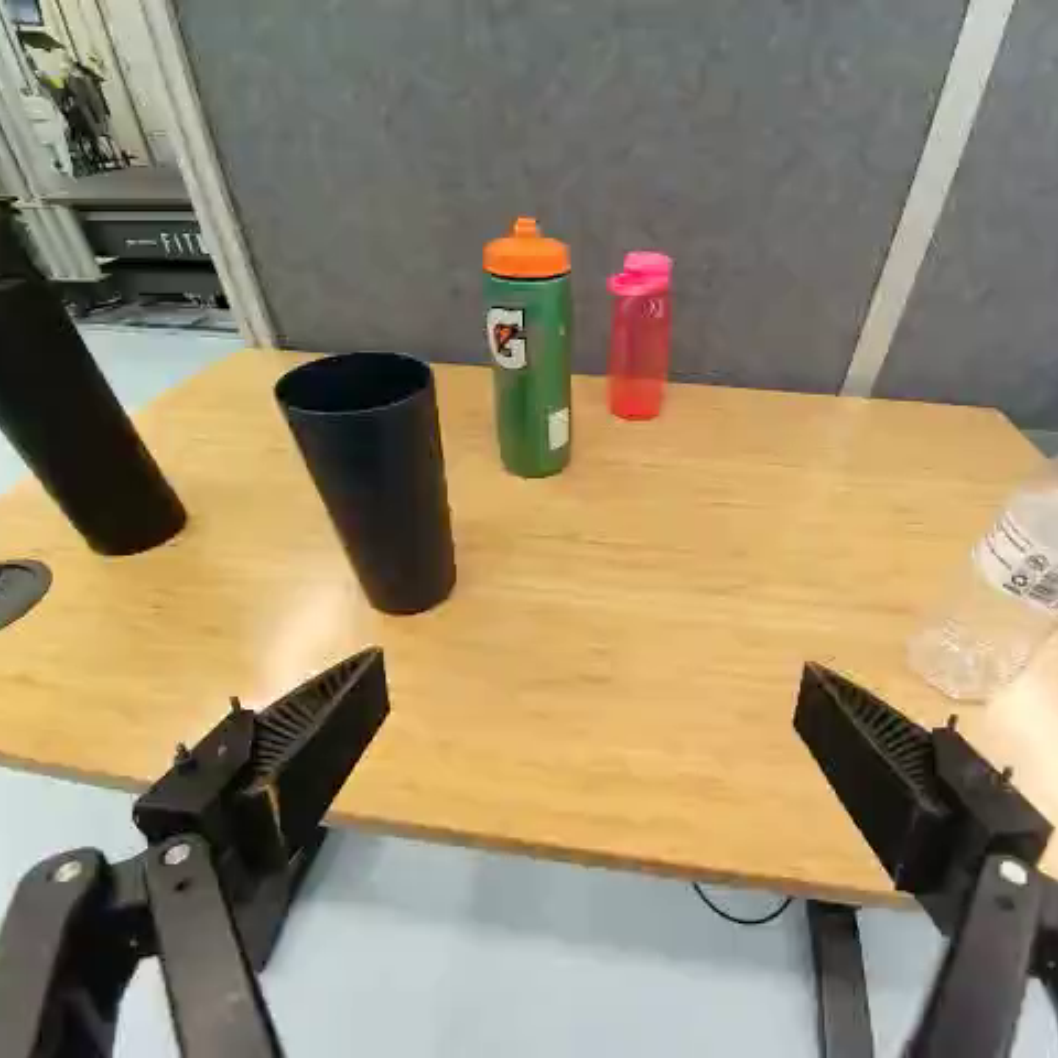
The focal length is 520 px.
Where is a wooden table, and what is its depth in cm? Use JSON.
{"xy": [684, 530], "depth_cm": 48.5}
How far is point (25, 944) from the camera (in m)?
0.084
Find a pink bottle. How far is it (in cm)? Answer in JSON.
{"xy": [638, 344], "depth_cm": 57.9}
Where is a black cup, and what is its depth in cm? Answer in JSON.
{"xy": [378, 488], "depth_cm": 31.7}
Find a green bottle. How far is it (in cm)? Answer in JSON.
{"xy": [532, 371], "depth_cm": 46.6}
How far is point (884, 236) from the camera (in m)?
0.616
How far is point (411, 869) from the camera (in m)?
0.880
